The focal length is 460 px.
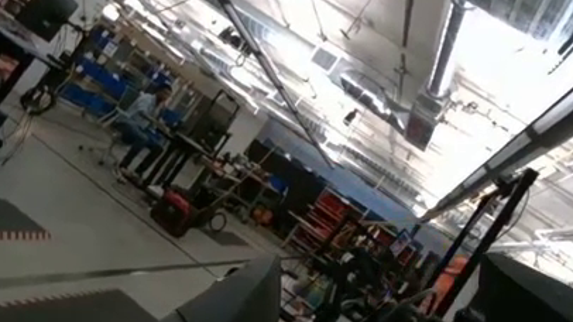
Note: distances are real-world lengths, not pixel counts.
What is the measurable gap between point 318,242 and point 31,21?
3.573 m

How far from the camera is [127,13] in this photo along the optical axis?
6143mm

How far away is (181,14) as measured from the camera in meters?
6.043

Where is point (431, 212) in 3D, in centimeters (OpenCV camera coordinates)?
(162.3, 57.4, 494.2)

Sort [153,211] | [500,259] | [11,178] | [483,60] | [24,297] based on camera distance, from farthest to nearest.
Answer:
[153,211]
[11,178]
[483,60]
[24,297]
[500,259]

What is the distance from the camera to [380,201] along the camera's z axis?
17.915 feet

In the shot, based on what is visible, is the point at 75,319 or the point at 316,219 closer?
the point at 75,319

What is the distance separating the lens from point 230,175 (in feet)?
19.546

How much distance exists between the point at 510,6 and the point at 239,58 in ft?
13.724

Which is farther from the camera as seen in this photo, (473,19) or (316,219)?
(316,219)

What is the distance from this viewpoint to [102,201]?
16.010ft

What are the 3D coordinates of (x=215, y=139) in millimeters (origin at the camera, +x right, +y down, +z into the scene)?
(-886, -270, 6046)

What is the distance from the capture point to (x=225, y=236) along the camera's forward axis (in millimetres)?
6010

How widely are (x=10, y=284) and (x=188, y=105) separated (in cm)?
375.5

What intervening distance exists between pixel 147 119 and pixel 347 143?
101.87 inches

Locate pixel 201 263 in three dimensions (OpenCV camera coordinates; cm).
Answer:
(-87.6, 107.3, 485.1)

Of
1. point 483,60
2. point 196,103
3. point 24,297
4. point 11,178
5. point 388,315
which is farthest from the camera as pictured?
point 196,103

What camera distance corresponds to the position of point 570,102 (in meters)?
2.091

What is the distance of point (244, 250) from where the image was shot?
5.768 metres

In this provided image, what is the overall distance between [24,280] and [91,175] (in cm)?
285.8

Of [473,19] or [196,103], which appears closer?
[473,19]

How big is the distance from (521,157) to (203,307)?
3.172m

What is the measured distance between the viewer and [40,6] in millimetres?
4016
